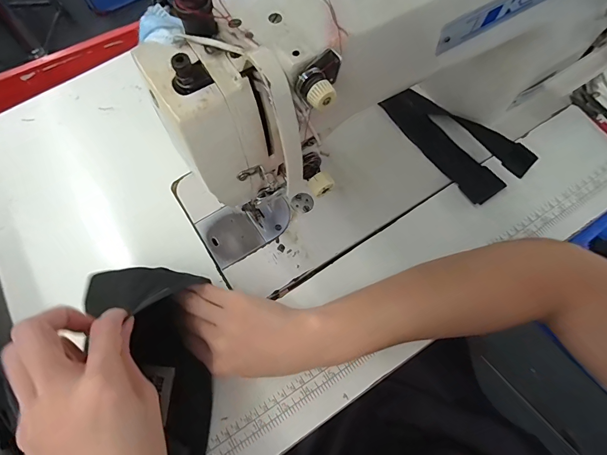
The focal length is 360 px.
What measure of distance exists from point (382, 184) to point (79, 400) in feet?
1.122

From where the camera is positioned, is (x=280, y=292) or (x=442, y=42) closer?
(x=442, y=42)

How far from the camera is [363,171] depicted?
0.420 m

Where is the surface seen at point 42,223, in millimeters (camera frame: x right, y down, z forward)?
(-298, -5, 390)

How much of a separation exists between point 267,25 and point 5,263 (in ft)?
1.265

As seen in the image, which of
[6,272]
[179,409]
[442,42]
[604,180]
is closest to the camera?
[442,42]

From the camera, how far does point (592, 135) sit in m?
0.434

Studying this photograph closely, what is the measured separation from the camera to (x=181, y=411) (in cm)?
31.4

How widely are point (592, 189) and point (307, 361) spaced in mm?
361

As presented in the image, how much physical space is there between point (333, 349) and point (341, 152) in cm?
23.5

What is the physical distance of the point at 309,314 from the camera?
295mm

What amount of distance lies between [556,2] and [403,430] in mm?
461

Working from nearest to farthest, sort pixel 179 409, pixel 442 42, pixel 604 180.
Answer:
pixel 442 42 → pixel 179 409 → pixel 604 180

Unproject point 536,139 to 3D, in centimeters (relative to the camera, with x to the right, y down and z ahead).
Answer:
(26.6, -10.1, 43.2)

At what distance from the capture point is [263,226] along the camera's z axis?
1.269ft

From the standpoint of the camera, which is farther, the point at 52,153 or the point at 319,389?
the point at 52,153

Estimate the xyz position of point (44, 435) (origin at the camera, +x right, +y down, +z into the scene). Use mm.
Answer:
(-131, 105, 173)

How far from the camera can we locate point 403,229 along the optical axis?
15.29 inches

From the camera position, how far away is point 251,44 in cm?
18.9

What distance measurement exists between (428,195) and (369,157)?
0.260ft

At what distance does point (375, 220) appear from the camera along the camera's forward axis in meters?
0.393

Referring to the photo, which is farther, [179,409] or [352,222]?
[352,222]

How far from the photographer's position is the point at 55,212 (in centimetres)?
39.6
